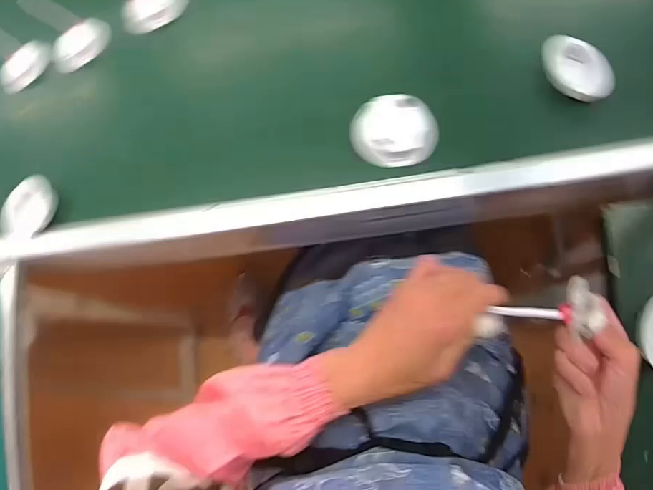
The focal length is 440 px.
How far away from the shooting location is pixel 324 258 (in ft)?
2.351

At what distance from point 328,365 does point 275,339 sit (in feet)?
0.773

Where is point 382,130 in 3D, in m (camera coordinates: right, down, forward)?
(0.057, -0.106, 0.409)

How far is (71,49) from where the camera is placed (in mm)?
482

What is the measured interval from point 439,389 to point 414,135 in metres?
0.250

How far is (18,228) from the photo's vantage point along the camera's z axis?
0.436 m

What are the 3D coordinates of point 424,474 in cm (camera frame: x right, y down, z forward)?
(8.2, 16.5, 28.9)

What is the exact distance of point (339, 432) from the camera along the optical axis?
41.0cm

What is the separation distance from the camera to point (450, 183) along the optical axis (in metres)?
0.401

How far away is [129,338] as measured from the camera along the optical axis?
98.2cm

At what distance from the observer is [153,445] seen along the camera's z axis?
32.9 centimetres

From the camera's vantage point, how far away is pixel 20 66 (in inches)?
19.05

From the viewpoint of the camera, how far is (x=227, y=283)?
3.497 feet

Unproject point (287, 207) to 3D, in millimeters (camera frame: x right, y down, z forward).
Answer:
(-35, -34, 395)
